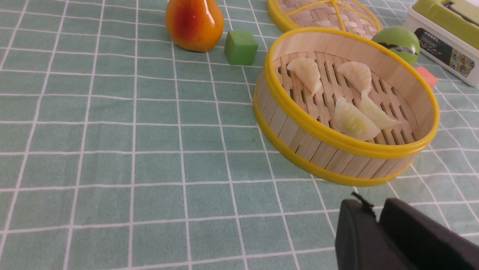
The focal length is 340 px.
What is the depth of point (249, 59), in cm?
48.4
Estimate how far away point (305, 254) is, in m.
0.324
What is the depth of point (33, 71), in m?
0.390
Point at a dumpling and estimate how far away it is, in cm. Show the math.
Location: (303, 66)
Endpoints: (295, 59), (321, 87)
Apparent span = sqrt((321 - 295)^2 + (87 - 59)^2) = 38 px
True span: about 5.1 cm
Distance from the camera = focal length * true span / apparent span = 340 * 5.1 / 38 = 45.6 cm
